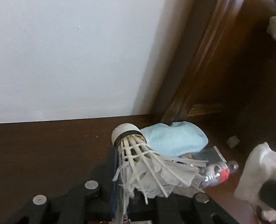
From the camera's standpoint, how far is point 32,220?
0.05 metres

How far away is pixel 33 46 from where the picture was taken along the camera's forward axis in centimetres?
13.6

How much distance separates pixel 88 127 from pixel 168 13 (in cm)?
18.6

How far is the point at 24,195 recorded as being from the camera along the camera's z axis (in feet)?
0.42

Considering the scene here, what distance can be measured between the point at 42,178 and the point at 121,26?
7.47 inches

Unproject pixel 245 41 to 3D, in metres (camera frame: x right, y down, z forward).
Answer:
(0.187, -0.115, 0.220)

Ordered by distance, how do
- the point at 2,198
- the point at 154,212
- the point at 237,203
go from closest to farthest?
the point at 154,212 → the point at 2,198 → the point at 237,203

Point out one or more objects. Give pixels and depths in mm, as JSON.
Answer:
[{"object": "bench", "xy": [30, 153], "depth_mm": 165}, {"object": "worn white shuttlecock", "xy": [140, 162], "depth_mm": 101}]

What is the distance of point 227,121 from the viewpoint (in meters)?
0.32

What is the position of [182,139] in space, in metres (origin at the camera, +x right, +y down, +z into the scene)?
(0.064, 0.038, 0.227)

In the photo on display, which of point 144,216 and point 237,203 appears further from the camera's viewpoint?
point 237,203

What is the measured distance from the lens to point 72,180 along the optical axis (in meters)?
0.16

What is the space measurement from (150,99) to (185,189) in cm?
19.4

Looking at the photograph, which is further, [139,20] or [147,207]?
[139,20]

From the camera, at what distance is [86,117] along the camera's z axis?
23.6 centimetres

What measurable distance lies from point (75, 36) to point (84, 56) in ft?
0.09

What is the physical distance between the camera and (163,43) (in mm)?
200

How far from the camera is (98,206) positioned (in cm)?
7.1
